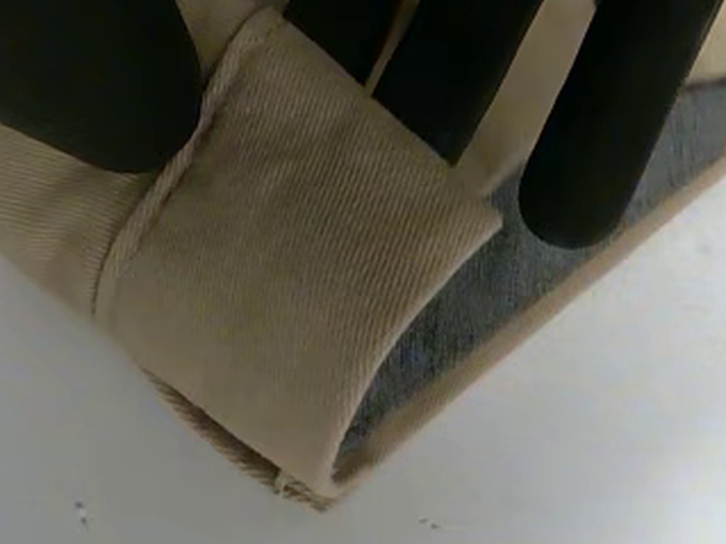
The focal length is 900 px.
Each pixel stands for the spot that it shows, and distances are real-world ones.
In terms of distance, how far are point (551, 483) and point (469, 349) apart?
2.5 centimetres

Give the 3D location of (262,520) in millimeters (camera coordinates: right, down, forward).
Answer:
(-15, 36, 133)

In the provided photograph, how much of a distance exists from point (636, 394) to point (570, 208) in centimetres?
5.6

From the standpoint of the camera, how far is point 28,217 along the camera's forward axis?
122 millimetres

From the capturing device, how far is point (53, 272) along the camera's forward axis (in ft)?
0.407

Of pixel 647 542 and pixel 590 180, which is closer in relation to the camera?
pixel 590 180

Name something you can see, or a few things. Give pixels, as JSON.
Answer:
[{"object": "beige twill cloth garment", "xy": [301, 244]}]

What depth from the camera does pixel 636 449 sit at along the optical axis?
16.2 centimetres

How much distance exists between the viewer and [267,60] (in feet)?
0.371

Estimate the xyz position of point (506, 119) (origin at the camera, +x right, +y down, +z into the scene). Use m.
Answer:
(0.028, -0.030, 0.176)

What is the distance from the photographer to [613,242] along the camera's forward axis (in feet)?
0.575

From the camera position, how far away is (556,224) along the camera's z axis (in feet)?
0.407

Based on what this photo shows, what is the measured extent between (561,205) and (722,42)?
0.108 m

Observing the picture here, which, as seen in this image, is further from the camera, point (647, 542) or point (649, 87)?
point (647, 542)

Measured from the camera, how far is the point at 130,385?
0.131 meters

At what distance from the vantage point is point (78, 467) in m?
0.125

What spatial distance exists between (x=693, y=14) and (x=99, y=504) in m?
0.104
